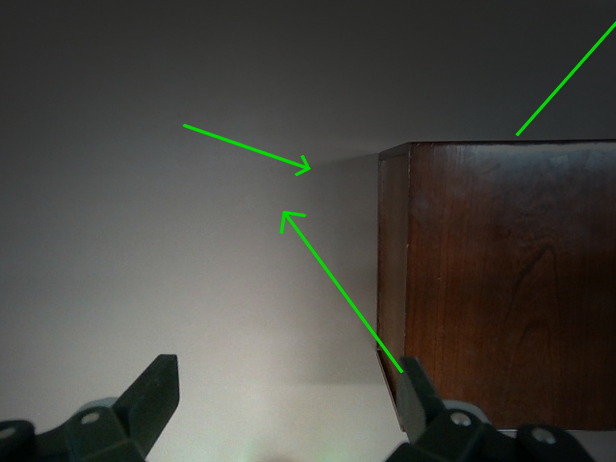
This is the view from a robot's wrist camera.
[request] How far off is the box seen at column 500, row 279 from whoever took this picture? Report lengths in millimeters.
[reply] 418
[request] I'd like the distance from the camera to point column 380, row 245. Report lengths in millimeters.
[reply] 594
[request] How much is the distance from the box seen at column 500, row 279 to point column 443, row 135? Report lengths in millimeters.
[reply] 277
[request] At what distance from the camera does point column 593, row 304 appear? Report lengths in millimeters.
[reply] 420
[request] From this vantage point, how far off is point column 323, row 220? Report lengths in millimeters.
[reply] 624
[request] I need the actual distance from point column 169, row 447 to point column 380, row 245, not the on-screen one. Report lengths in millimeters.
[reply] 546
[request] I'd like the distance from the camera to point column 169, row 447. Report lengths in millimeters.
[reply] 696
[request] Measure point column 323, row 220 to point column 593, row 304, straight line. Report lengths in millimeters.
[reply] 377
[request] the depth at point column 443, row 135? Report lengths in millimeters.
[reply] 598
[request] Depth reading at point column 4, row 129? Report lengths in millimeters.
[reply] 611
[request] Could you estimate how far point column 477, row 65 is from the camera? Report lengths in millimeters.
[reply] 580
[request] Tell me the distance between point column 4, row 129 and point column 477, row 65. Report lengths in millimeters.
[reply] 774
